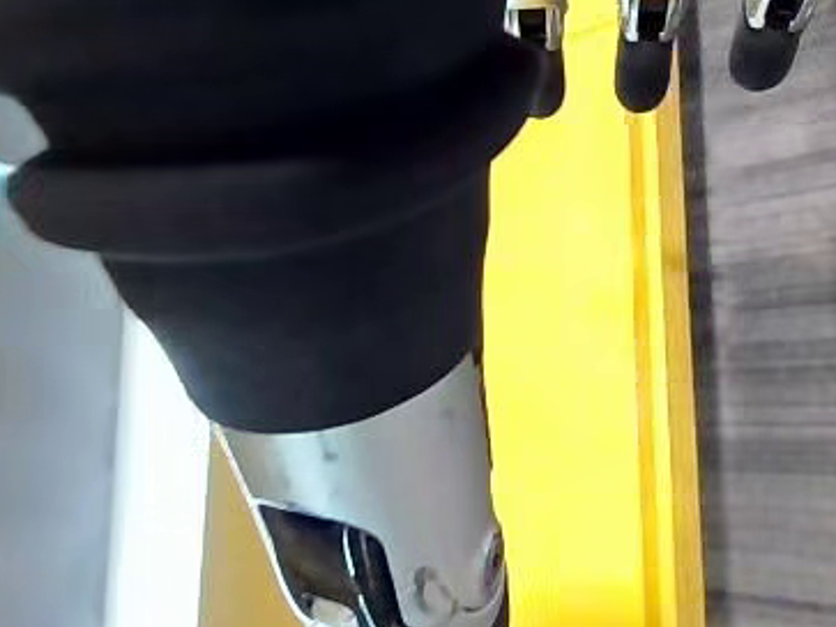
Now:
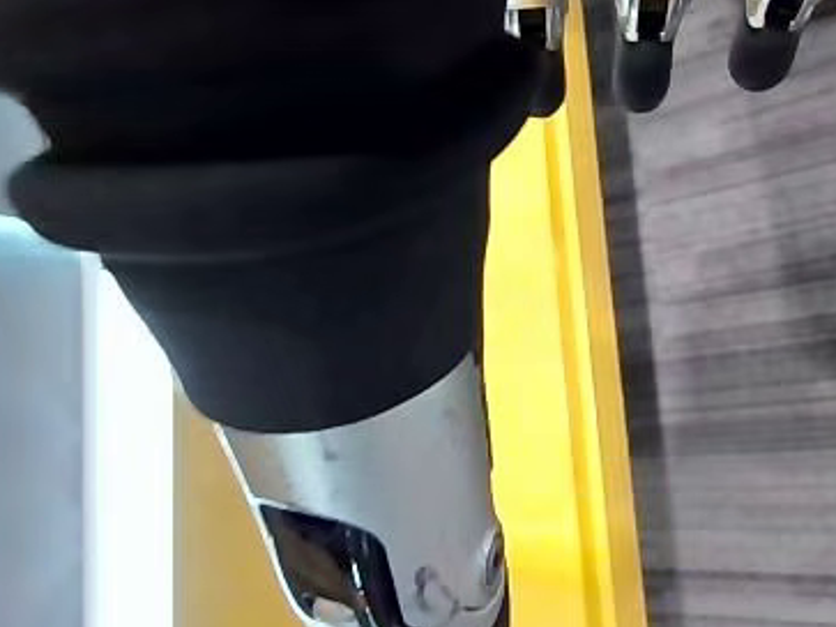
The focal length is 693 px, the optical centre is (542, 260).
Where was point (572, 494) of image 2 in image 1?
[636, 503]
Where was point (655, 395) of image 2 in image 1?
[716, 406]
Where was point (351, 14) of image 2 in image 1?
on the gripper
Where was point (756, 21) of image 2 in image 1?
on the gripper
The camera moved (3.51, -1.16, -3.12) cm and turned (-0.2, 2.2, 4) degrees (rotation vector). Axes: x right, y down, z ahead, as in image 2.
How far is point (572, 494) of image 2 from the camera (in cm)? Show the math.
In image 1: (636, 503)
Lens distortion: small
Without the rotation = (636, 503) rotated by (0.2, -2.2, -4) degrees = (625, 493)
Parallax in x = 625 - 572 = 53 px
Pixels from centre = 625 - 542 = 83 px
Depth = (focal length × move right - pixels from centre × move ahead) / parallax = (693 × 3.51 - 83 × (-3.12)) / 53 = (2432.43 - (-258.96)) / 53 = 2691.39 / 53 = 50.8 cm
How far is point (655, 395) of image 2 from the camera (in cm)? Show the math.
In image 1: (716, 406)
Lens distortion: small
Without the rotation = (716, 406) rotated by (0.2, -2.2, -4) degrees = (697, 391)
Parallax in x = 697 - 655 = 42 px
Pixels from centre = 697 - 542 = 155 px
Depth = (focal length × move right - pixels from centre × move ahead) / parallax = (693 × 3.51 - 155 × (-3.12)) / 42 = (2432.43 - (-483.6)) / 42 = 2916.03 / 42 = 69.4 cm
